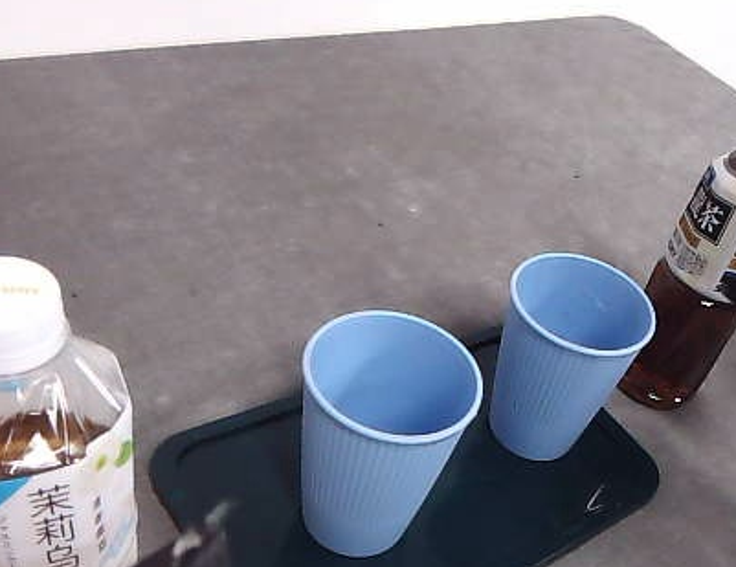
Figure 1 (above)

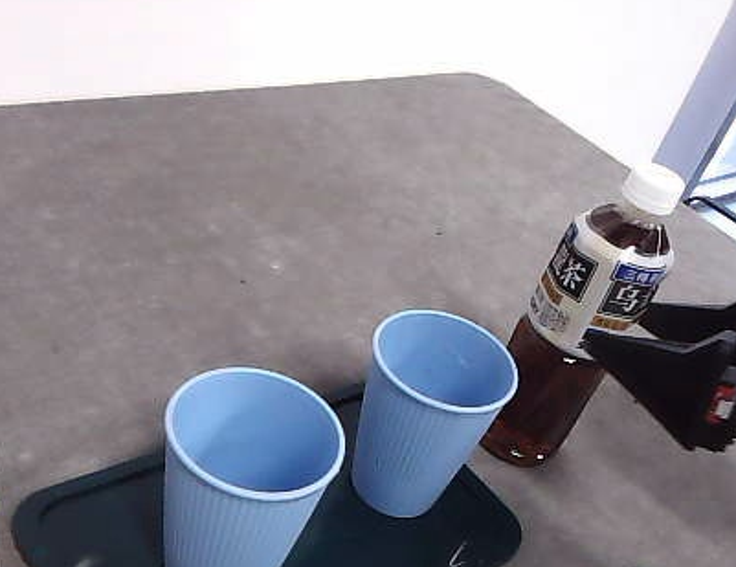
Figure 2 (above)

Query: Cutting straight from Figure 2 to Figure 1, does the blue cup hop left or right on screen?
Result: right
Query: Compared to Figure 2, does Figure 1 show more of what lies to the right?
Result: no
